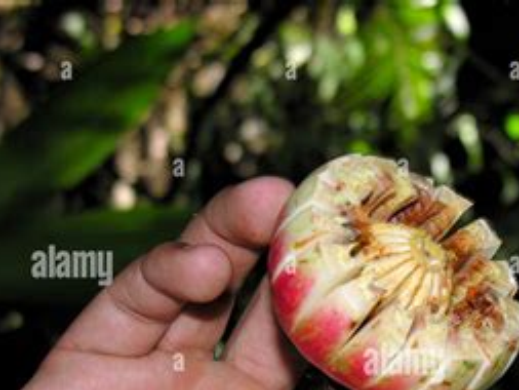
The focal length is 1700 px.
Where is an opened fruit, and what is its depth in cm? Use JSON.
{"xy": [392, 286], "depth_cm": 38.1}
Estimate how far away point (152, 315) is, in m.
0.396
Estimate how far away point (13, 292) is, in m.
0.446
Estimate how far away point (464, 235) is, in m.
0.411
